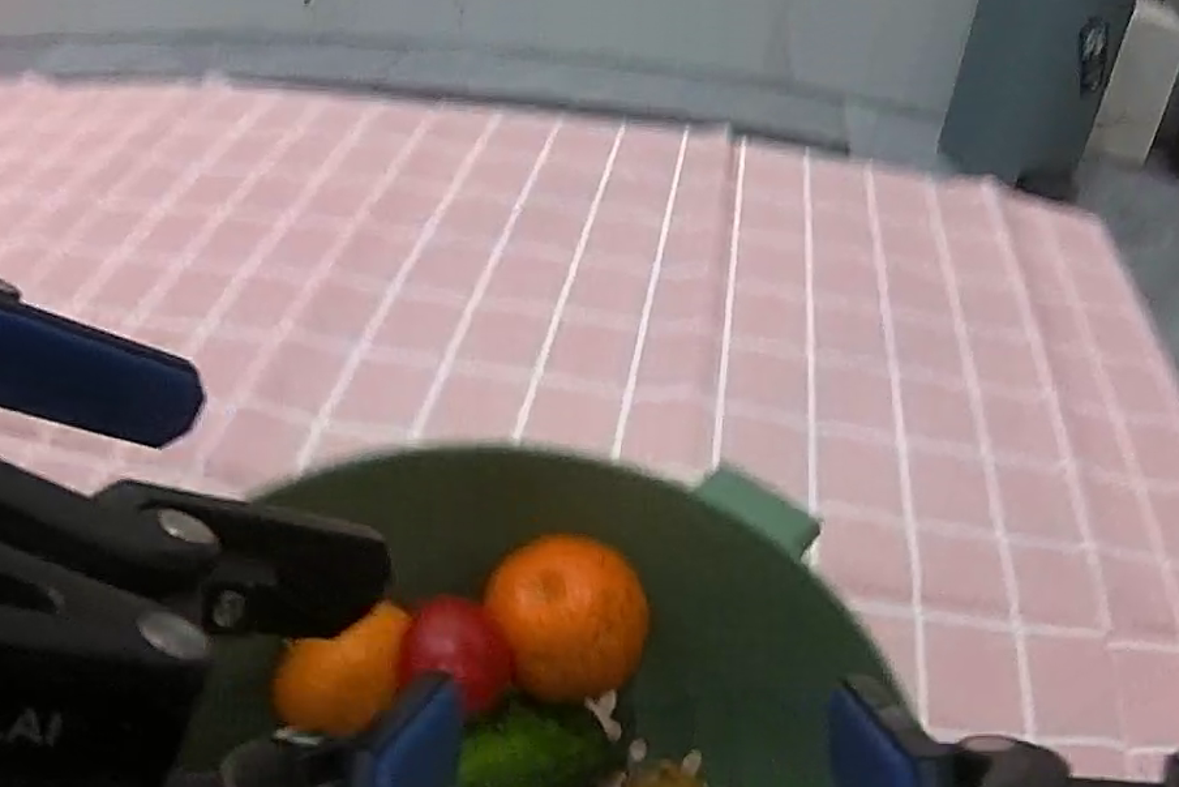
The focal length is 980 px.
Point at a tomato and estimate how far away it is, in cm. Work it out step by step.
Position in the image: (455, 640)
Edges: (409, 625), (511, 682)
Size in the image = √((511 − 409)² + (682 − 625)²) = 117 px
True size ≈ 2.8 cm
Depth = focal length × true size / size in the image = 980 × 2.8 / 117 = 23.5 cm
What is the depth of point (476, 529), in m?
0.250
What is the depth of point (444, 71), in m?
1.612
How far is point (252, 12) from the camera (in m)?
1.618
